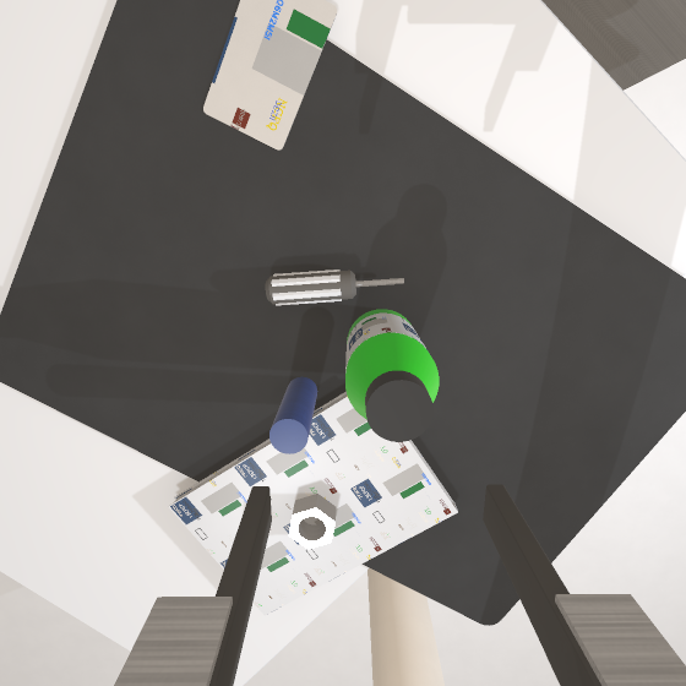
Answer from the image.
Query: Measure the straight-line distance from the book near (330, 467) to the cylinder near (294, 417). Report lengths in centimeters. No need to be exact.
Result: Around 9 centimeters, point to point.
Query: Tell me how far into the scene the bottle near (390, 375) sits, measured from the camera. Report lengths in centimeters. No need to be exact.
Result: The depth is 19 centimeters.
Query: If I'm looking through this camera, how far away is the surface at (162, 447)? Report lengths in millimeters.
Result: The camera is 324 millimeters from the surface at (162, 447).
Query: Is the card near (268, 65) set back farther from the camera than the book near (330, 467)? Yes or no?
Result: no
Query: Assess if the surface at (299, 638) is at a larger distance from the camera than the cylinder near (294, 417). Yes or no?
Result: yes
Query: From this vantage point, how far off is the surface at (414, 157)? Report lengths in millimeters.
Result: Roughly 266 millimeters from the viewpoint.
